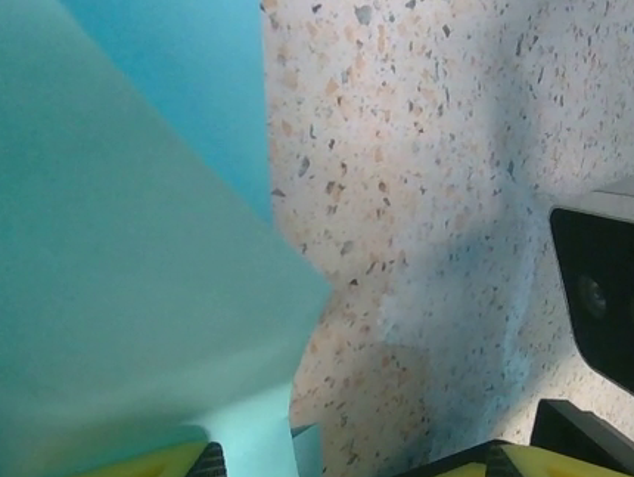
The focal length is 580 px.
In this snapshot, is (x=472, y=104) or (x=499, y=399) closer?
(x=472, y=104)

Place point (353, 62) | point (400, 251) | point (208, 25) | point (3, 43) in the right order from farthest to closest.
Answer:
1. point (400, 251)
2. point (353, 62)
3. point (208, 25)
4. point (3, 43)

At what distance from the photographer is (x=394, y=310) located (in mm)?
130

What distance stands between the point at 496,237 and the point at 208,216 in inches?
3.91

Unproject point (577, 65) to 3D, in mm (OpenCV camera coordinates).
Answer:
(82, -54, 177)

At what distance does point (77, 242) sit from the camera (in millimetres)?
71

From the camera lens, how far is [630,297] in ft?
0.354

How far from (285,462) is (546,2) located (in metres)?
0.135

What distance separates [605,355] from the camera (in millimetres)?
124

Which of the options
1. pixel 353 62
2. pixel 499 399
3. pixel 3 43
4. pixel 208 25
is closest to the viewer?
pixel 3 43

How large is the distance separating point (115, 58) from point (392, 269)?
0.244ft

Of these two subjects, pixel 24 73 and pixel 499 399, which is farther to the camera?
pixel 499 399

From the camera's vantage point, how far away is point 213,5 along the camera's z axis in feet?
0.271

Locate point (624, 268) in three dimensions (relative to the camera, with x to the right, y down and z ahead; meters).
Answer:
(0.059, 0.006, 0.107)

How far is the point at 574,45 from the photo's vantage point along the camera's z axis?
0.172 meters

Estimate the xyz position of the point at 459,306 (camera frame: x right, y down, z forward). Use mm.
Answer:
(38, 18, 151)

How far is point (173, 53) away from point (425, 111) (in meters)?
0.063

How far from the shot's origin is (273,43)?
92 millimetres

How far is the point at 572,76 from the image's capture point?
0.176 m

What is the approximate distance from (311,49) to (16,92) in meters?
0.049

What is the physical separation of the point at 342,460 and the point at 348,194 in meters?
0.060

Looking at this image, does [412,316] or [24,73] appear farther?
[412,316]

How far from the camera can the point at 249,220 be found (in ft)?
0.296
